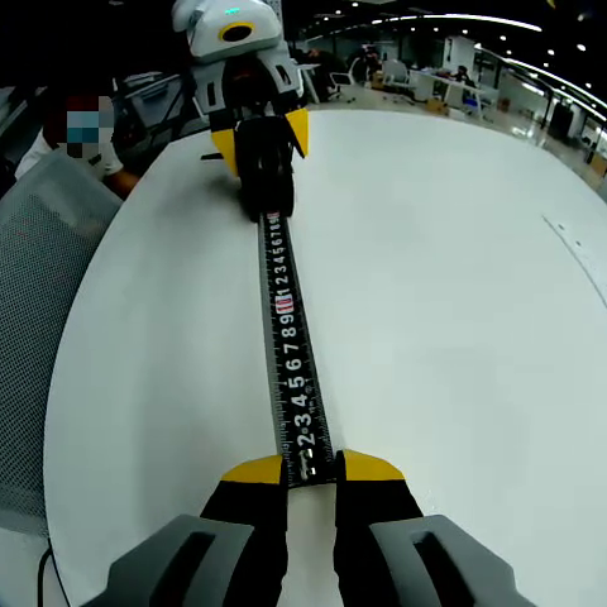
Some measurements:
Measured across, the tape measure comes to 1.0 inches.
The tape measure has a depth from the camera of 4.8 inches.
